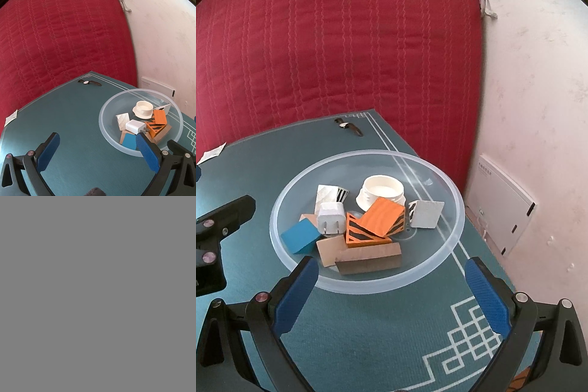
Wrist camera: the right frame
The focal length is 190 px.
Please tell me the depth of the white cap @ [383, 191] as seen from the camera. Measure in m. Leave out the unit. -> 0.228
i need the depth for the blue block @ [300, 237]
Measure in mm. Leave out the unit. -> 174
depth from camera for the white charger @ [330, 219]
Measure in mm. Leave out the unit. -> 180
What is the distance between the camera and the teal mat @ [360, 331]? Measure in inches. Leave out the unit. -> 5.0
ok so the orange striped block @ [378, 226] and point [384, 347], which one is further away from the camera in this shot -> orange striped block @ [378, 226]
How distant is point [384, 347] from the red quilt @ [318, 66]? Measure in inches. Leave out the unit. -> 29.5
